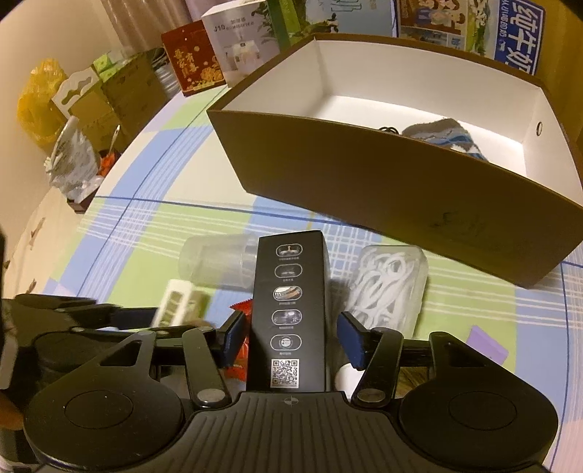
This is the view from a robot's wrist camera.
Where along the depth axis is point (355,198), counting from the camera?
0.229 meters
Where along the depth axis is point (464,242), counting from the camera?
0.197 meters
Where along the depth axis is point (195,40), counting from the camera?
0.398 meters
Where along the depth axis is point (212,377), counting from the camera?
0.065 meters
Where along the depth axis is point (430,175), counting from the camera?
0.163 meters
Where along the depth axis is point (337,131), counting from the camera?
0.173 meters
